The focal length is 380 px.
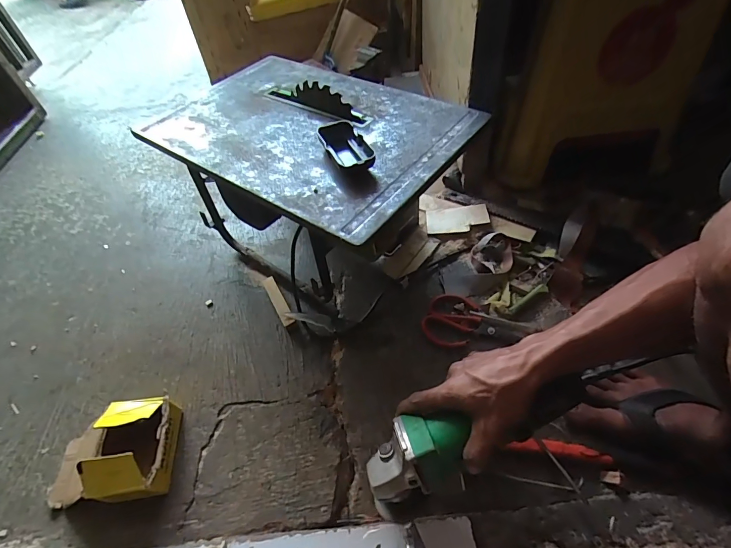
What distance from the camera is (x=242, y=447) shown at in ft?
1.77

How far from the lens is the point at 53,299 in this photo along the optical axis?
72.6 centimetres

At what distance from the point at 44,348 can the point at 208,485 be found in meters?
0.41

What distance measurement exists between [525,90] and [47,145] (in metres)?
1.25

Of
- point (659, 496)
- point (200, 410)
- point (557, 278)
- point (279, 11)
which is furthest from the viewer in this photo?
point (279, 11)

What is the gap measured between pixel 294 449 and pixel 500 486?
0.28m

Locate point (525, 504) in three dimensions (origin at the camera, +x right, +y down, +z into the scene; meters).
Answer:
(0.198, 0.285, 0.473)

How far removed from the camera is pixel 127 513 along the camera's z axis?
49.3cm

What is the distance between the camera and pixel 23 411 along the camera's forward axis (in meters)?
0.60

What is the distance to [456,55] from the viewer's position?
2.408 ft

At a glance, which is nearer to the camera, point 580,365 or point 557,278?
point 580,365

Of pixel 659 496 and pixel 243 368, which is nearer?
pixel 659 496

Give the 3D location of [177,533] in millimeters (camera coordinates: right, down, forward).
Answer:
(-237, 328, 483)

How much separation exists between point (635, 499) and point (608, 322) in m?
0.27

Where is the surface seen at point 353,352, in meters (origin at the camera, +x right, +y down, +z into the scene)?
(-0.019, 0.126, 0.614)

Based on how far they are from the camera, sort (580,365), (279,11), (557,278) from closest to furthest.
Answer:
1. (580,365)
2. (557,278)
3. (279,11)

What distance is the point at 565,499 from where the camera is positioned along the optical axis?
0.47 metres

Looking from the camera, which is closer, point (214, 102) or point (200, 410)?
point (200, 410)

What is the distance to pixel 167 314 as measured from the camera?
27.18 inches

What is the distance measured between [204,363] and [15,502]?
0.951 ft

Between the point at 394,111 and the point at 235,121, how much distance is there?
259mm

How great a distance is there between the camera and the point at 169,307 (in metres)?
0.70

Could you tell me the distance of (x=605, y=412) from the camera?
501 mm
